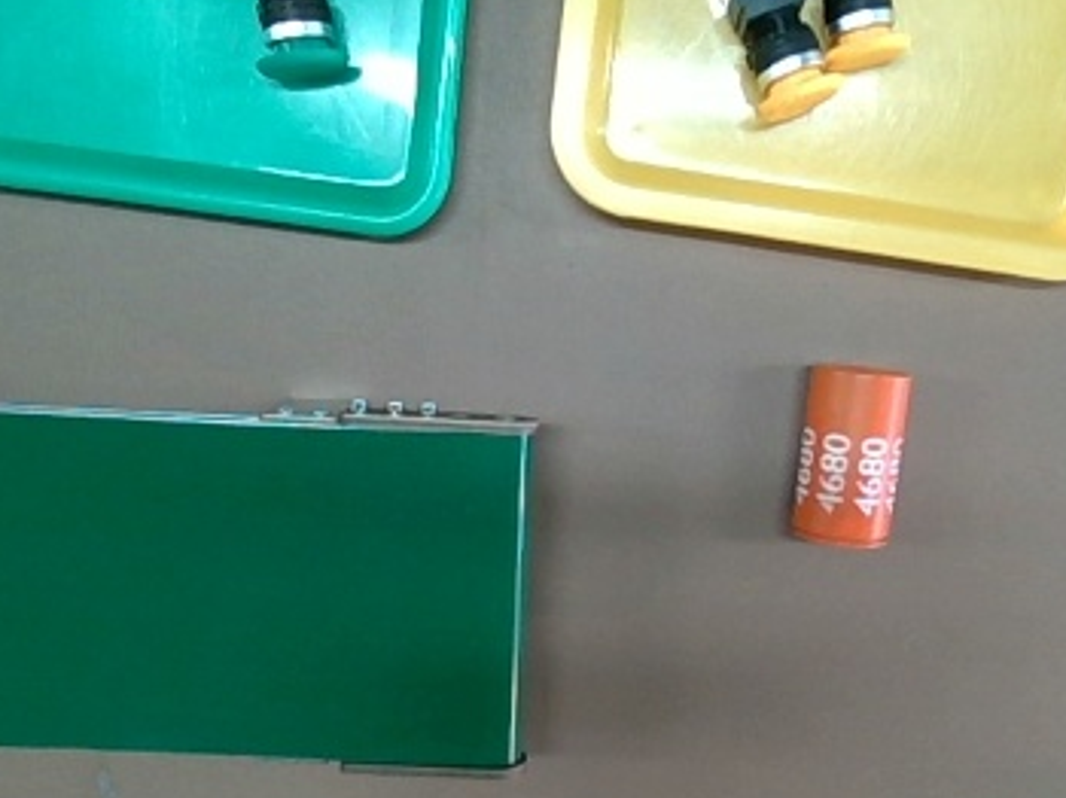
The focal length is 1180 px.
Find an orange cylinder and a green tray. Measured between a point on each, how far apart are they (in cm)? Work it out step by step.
Orange cylinder: at (860, 406), depth ≈ 53.1 cm
Green tray: at (19, 65), depth ≈ 51.7 cm
Difference in the image plane ≈ 40.2 cm
Depth difference = 53.1 − 51.7 = 1.4 cm
Distance = √(difference in the image plane² + depth difference²) = √(40.2² + 1.4²) = 40.2 cm
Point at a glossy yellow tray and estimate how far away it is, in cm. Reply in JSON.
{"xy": [994, 150], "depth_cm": 54.0}
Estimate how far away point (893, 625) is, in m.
0.593
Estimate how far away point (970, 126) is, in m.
0.537
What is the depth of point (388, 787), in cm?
60.5
